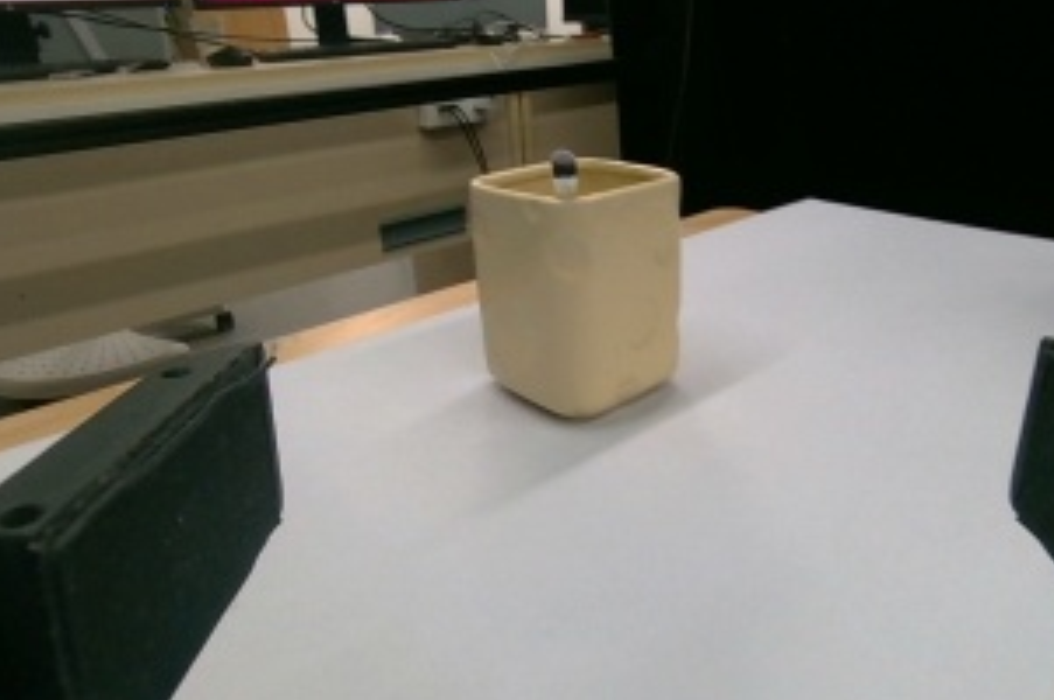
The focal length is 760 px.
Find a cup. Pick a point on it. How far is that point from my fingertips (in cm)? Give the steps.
Where the fingertips would meet: pixel (626, 372), depth ≈ 11.4 cm
Cup: pixel (579, 292), depth ≈ 33.2 cm
Forward = object depth - fingertip depth = 33.2 - 11.4 = 21.8 cm
Right of the fingertips ≈ -0.2 cm
Down from the fingertips ≈ -2.1 cm
Total distance = sqrt(forward^2 + right^2 + down^2) = sqrt(21.8^2 + (-0.2)^2 + (-2.1)^2) = 21.9 cm
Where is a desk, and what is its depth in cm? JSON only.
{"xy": [173, 166], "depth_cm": 132.5}
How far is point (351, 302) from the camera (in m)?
2.297
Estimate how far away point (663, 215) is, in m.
0.350
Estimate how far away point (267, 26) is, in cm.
175.6
